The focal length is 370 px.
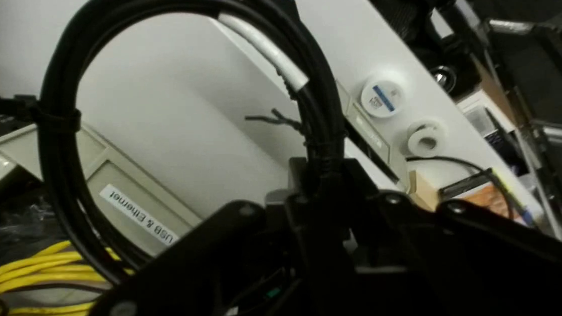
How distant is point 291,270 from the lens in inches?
4.25

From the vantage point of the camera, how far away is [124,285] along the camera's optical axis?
0.274 ft

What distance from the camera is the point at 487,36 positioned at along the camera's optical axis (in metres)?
1.431

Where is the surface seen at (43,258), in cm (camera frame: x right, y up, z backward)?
(-17.1, -7.2, -25.7)

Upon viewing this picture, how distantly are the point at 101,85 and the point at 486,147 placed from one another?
60.0 cm

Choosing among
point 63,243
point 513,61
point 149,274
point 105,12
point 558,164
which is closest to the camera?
point 149,274

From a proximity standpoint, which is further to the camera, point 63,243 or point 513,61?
point 513,61

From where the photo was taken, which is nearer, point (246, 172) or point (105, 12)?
point (105, 12)

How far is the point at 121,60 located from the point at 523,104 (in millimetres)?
995

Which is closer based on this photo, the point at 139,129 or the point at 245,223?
the point at 245,223

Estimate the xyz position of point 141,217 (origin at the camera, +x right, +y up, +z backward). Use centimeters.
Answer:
(-10.7, -4.5, -27.7)

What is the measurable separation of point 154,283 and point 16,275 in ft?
0.780

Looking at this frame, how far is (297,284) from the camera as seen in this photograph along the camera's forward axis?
8.9 centimetres

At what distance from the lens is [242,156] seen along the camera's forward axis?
0.308 meters

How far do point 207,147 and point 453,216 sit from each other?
22.4 cm

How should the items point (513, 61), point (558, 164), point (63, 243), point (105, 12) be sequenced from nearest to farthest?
1. point (105, 12)
2. point (63, 243)
3. point (558, 164)
4. point (513, 61)

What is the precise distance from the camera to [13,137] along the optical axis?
0.256 m

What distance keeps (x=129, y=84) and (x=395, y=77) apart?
437 millimetres

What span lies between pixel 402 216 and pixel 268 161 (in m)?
0.195

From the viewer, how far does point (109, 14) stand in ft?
0.472

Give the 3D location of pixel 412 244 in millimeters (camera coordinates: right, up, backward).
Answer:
(34, -22, -97)

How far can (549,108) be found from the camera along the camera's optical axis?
3.185ft

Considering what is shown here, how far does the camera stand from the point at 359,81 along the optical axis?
0.615 metres
